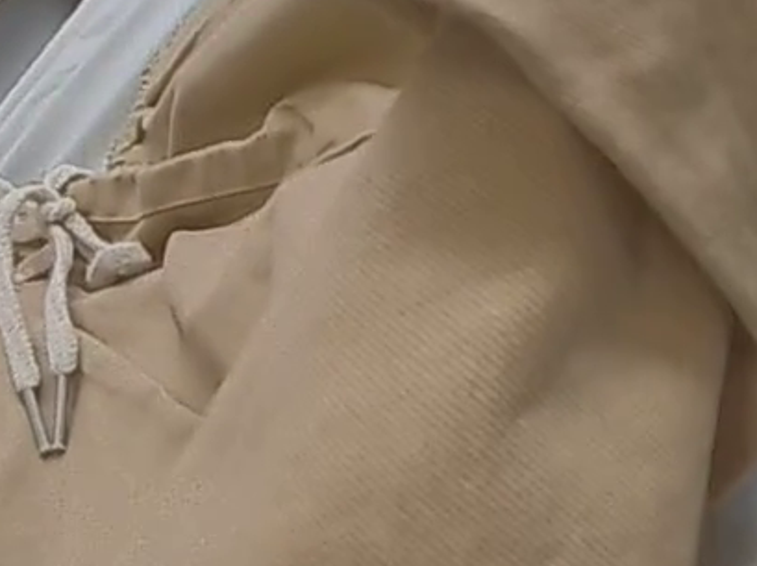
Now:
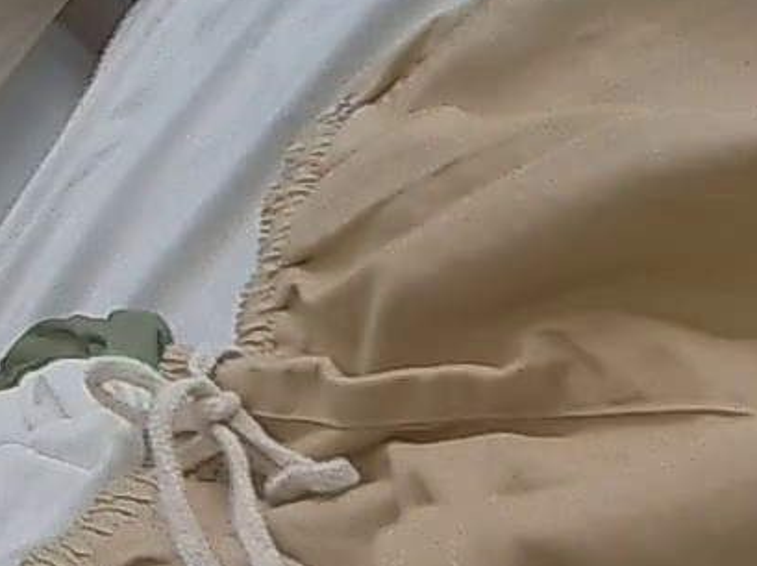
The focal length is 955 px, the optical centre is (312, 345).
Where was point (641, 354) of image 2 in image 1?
[341, 112]
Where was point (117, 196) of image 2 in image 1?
[64, 97]
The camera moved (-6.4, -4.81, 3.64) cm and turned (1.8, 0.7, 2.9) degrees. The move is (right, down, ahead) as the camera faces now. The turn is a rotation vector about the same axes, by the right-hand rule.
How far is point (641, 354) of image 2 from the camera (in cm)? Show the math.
In image 1: (341, 112)
Lens distortion: too large to triangulate
Depth ≈ 17.7 cm
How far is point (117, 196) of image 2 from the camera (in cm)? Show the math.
In image 1: (64, 97)
Lens distortion: too large to triangulate
Depth ≈ 62.3 cm
